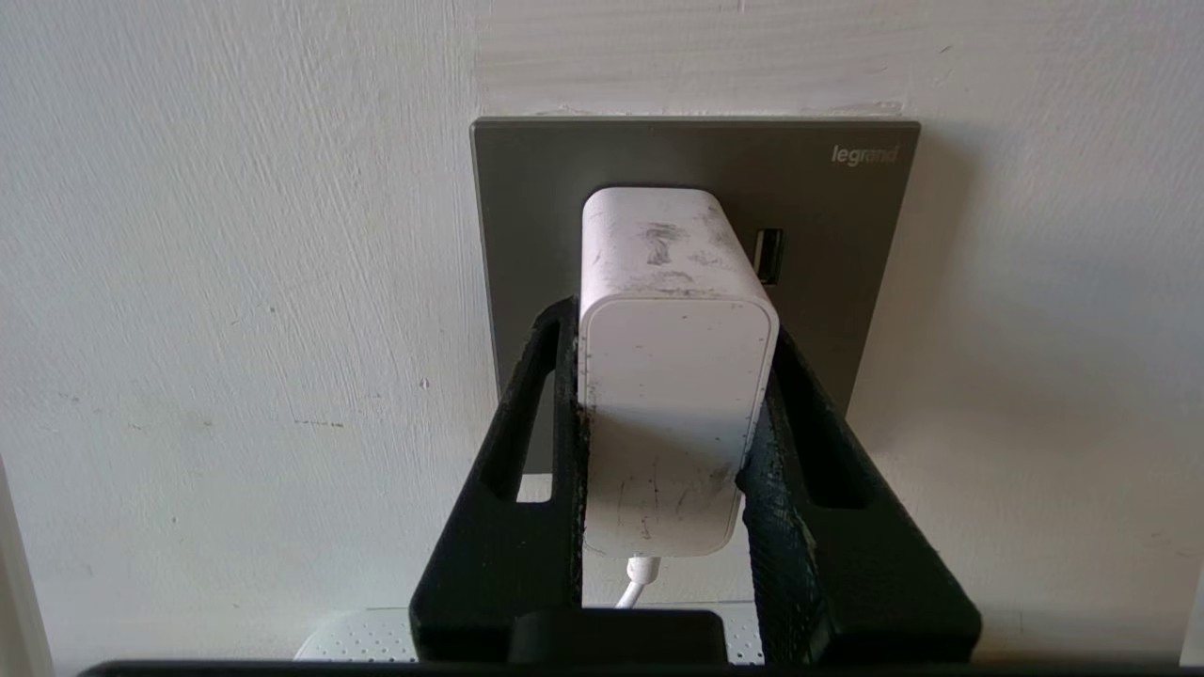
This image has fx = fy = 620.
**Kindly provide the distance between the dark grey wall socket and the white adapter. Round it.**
Roughly 5 cm.

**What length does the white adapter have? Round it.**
around 7 cm

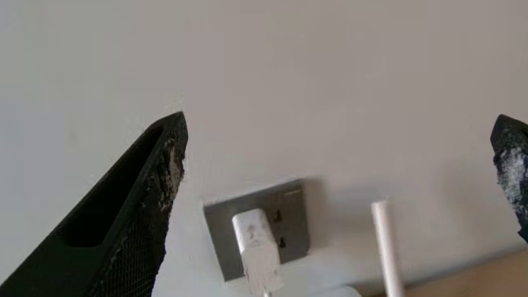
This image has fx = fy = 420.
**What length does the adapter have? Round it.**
around 7 cm

